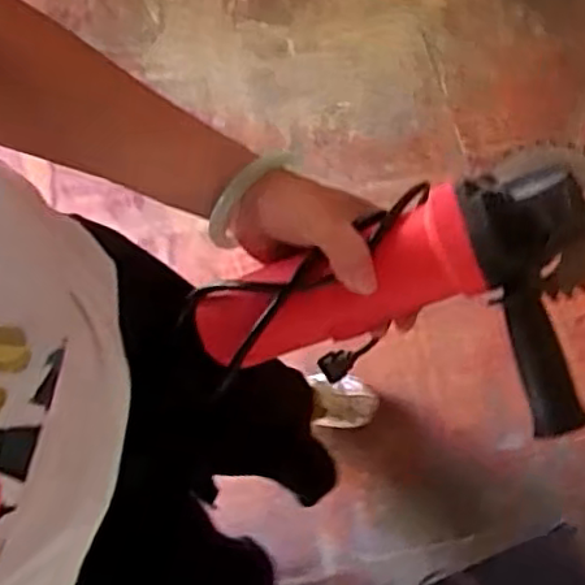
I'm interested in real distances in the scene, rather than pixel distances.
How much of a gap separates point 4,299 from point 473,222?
238mm

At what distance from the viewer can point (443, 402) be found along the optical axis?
142.2 cm

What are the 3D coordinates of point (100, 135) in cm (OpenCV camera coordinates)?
(-11.0, -9.4, 47.6)

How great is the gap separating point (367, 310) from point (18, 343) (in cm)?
20.9

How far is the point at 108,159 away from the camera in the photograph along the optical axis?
0.483 metres

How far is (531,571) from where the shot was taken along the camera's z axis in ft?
2.385

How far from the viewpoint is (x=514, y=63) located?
5.954 ft

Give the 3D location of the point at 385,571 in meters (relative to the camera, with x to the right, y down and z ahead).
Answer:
(0.169, 0.493, 1.311)

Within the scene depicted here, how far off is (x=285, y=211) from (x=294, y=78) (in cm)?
142.2

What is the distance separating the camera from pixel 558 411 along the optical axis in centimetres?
41.6

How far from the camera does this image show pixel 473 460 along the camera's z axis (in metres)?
1.366

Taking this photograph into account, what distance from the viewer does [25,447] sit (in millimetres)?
314

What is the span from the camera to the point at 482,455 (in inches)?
53.74

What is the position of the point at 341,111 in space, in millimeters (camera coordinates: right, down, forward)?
(122, -423, 1749)

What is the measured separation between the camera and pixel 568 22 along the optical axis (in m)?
1.815
